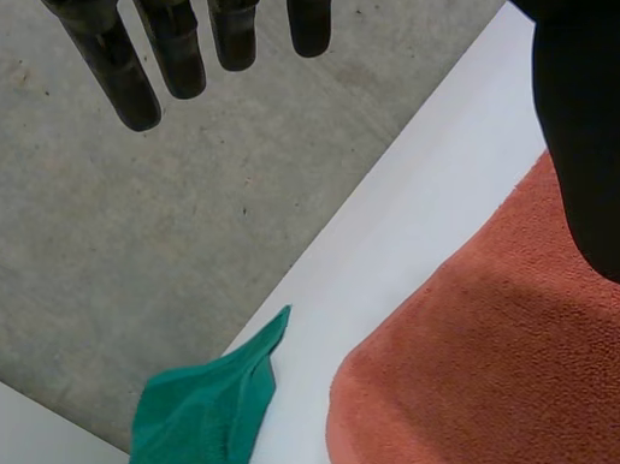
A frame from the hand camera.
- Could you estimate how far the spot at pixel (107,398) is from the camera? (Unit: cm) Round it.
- 64 cm
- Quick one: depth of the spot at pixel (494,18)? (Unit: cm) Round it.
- 67 cm
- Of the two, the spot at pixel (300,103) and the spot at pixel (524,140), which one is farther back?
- The spot at pixel (300,103)
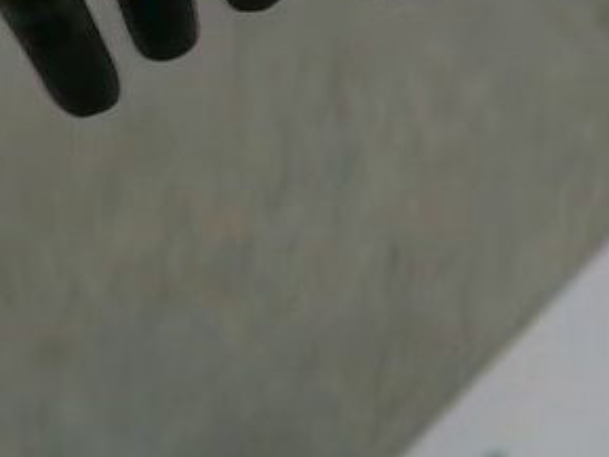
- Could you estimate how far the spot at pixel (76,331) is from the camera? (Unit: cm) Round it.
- 51 cm
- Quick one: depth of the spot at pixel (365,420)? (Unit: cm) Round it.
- 54 cm
